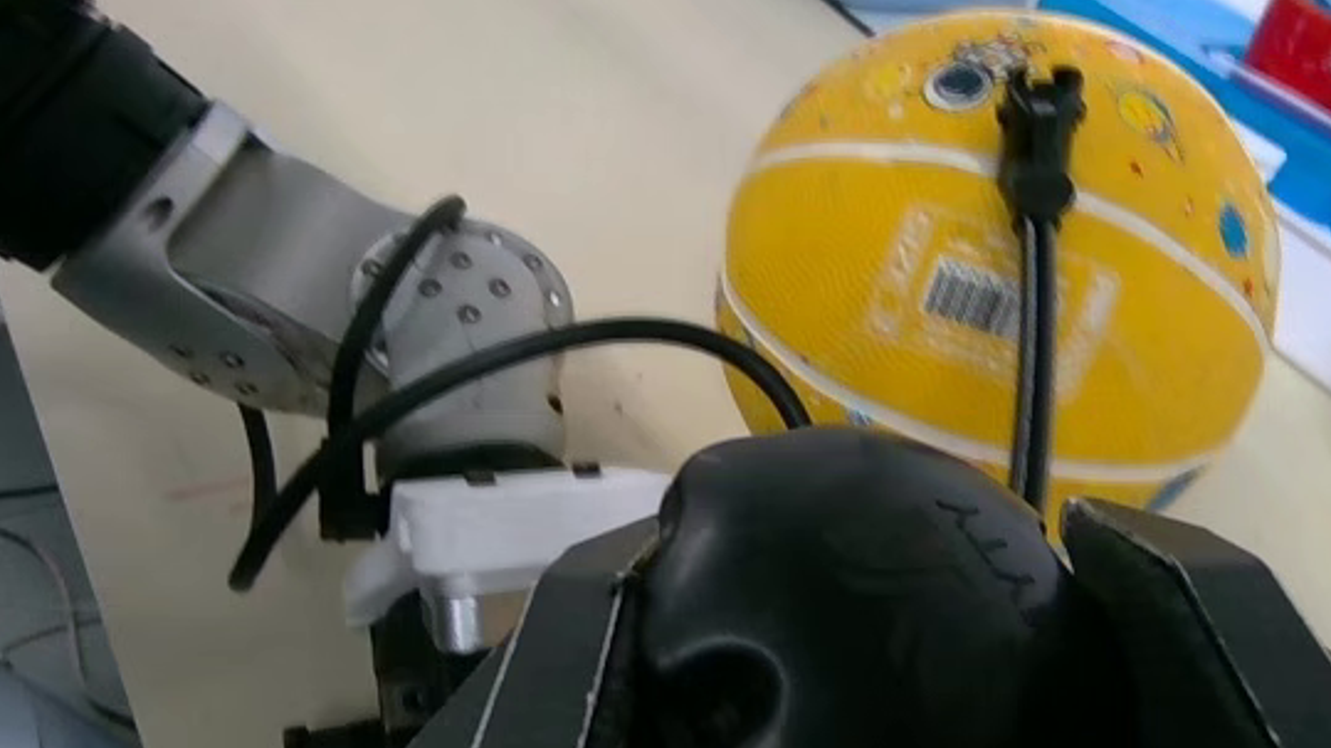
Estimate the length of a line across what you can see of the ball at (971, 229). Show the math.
Physical size: about 14.3 cm
Edges: (764, 140), (1265, 356)
Apparent size = sqrt((1265 - 764)^2 + (356 - 140)^2) = 546 px
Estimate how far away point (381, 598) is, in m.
0.209
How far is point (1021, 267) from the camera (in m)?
0.208
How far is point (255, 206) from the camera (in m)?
0.228
